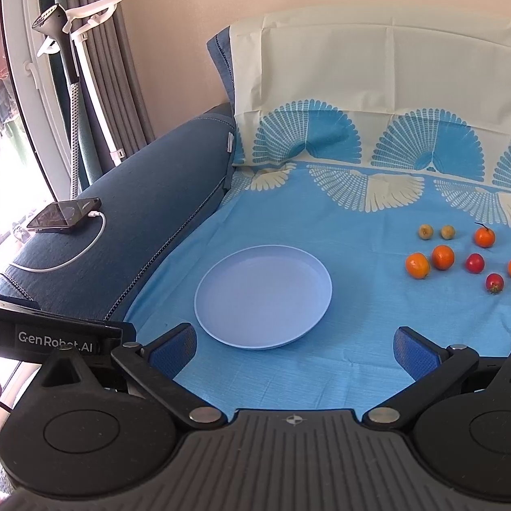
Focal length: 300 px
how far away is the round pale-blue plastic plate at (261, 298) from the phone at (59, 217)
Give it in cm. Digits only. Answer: 34.7
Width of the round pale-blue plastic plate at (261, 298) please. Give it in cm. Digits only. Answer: 19.1
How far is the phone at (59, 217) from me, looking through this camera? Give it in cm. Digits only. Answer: 36.4
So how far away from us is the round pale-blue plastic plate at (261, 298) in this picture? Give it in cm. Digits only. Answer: 42.8
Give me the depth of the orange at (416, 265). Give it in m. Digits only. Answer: 0.421
